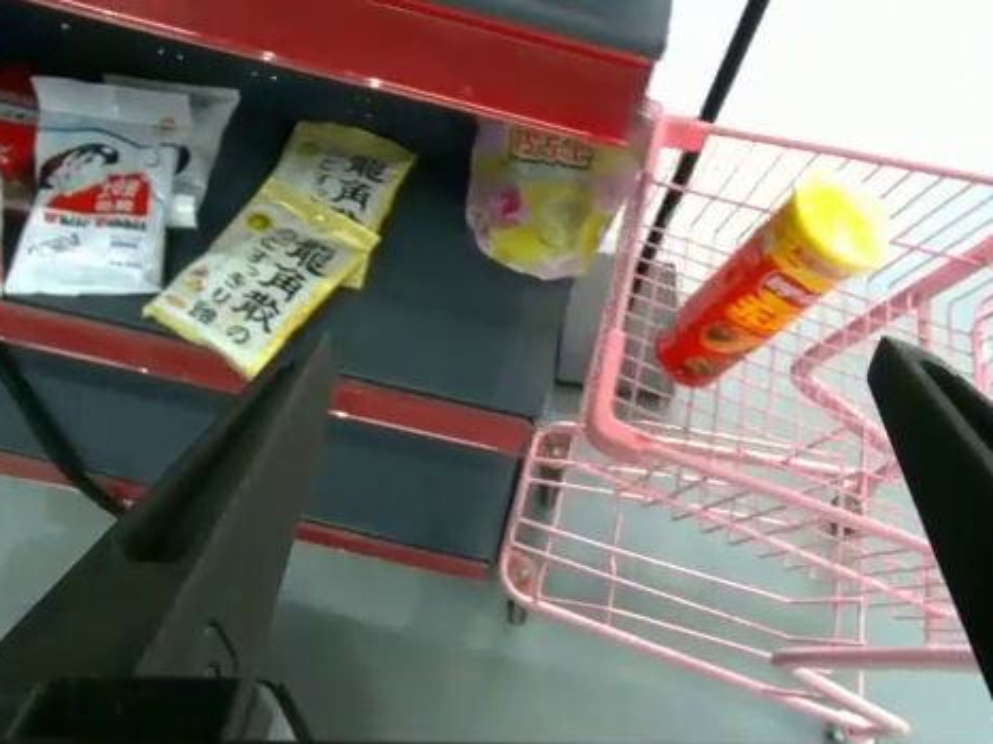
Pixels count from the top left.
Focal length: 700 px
Question: Printing this photo line by line beginning at the top, would the yellow packet at 239,300 start printing later than the pink cart?
Answer: no

Question: If objects in the photo were listed from top to bottom, which of the yellow packet at 239,300 or the pink cart would come later?
Answer: the pink cart

Question: With x increasing to the right across the image, is the x-coordinate of the pink cart greater than that of the yellow packet at 239,300?
Answer: yes

Question: Would a block dropped immediately to the image-left of the pink cart crowd the space between the pink cart and the yellow packet at 239,300?
Answer: yes

